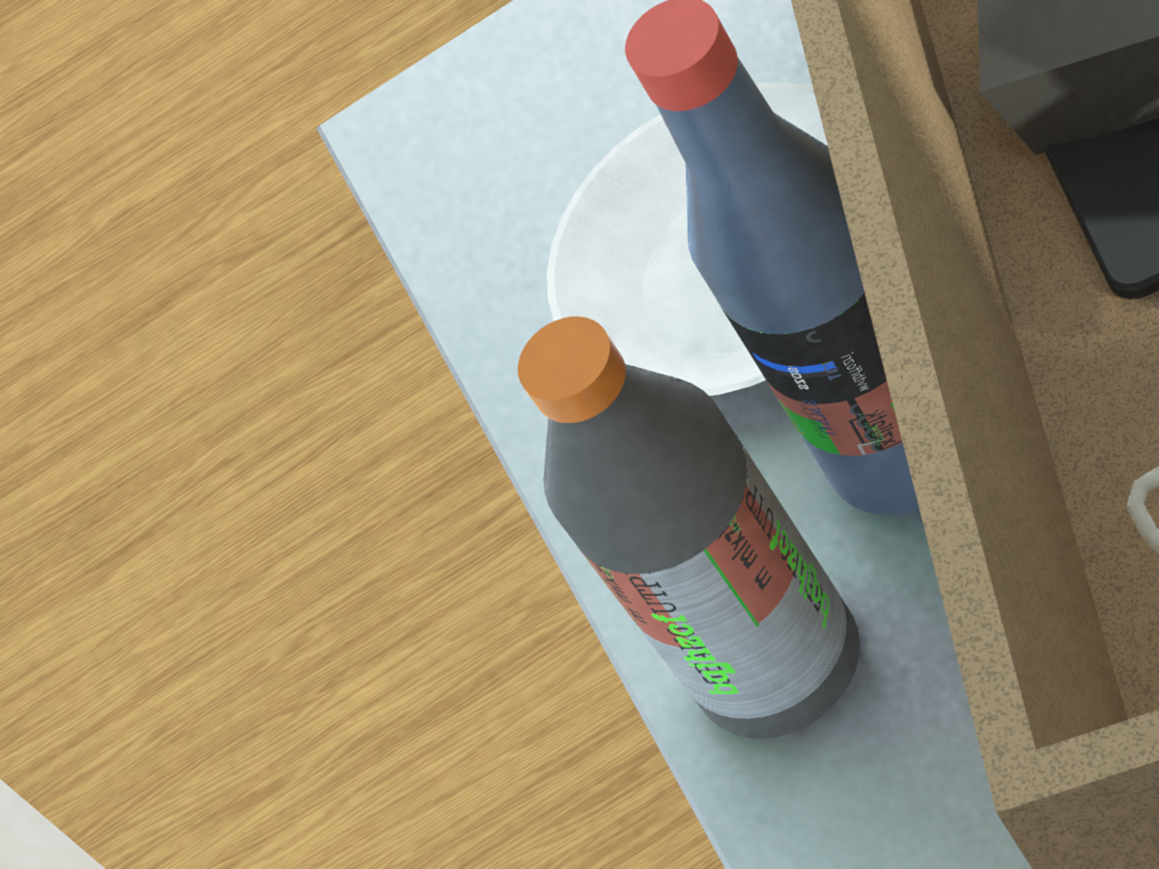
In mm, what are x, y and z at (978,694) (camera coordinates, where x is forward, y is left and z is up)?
(791, -100, -65)

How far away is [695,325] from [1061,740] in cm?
37.4

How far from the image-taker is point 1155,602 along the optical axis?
1039 mm

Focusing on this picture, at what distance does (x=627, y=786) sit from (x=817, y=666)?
3.897ft

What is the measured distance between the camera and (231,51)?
2807mm

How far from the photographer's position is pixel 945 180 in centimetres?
106.5

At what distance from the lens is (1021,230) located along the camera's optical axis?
1.14 metres

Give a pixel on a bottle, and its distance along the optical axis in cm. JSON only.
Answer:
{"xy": [688, 535], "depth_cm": 97.4}

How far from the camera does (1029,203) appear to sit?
1149 mm

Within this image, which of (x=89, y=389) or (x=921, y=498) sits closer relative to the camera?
(x=921, y=498)

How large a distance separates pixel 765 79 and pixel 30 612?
1427 millimetres

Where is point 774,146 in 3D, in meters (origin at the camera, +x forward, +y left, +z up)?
(0.972, -0.060, 0.089)

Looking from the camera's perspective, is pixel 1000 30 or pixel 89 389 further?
pixel 89 389

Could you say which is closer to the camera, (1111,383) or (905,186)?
(905,186)

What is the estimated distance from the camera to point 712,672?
103.7 centimetres

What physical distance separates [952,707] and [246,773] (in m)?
1.38

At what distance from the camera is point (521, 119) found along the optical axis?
127.6cm

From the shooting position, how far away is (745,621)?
1015mm
